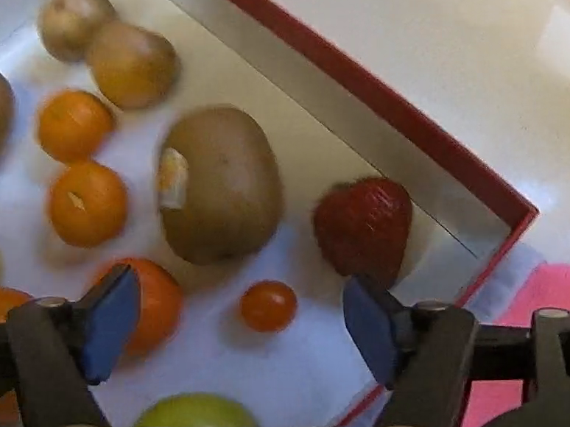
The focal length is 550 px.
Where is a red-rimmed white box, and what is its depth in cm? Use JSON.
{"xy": [301, 37], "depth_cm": 22.7}
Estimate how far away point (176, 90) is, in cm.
29.6
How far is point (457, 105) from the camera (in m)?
0.30
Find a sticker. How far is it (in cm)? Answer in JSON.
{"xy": [173, 179], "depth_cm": 21.6}
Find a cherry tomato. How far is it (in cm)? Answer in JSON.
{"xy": [269, 305], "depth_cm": 21.6}
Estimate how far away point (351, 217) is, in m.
0.21
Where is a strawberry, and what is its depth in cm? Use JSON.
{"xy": [362, 224], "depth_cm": 20.8}
